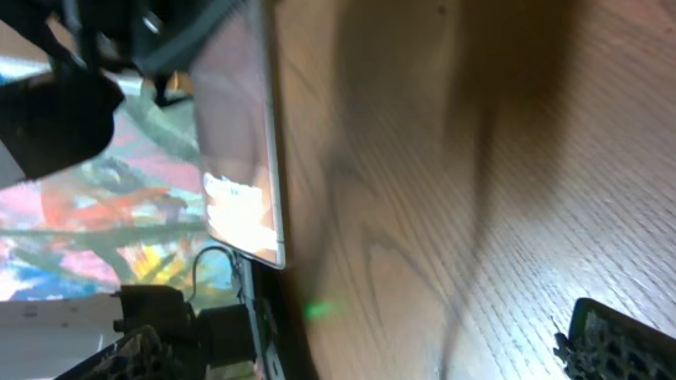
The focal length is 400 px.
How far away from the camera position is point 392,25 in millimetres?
319

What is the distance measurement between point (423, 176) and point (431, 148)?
0.020 m

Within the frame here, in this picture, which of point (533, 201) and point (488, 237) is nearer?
point (533, 201)

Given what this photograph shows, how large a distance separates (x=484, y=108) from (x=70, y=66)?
10.13 inches

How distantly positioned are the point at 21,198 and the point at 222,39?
0.985m

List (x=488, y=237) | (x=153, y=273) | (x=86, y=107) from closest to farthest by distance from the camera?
(x=488, y=237), (x=86, y=107), (x=153, y=273)

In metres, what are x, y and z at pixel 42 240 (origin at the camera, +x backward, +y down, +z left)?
(-1.018, 0.126, 0.736)

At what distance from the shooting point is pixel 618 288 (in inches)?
6.86

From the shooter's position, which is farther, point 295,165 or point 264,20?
point 295,165

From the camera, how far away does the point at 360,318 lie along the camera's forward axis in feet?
1.108

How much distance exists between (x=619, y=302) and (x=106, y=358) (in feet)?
0.645

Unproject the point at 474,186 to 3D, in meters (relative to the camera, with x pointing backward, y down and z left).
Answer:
(-0.244, -0.002, -0.084)

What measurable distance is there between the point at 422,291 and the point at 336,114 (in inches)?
7.27

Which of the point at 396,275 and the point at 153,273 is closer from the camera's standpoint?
the point at 396,275

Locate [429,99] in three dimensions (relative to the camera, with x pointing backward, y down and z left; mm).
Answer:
(-280, -63, -64)

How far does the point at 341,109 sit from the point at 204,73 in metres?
0.192

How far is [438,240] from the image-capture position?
0.267 m

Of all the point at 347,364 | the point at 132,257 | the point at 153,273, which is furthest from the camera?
the point at 153,273

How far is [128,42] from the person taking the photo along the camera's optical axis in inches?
8.24

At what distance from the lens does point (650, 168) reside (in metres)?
0.167

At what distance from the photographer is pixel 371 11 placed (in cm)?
34.2

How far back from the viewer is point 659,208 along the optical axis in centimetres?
16.3

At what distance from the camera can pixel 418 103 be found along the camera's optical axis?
0.290 metres
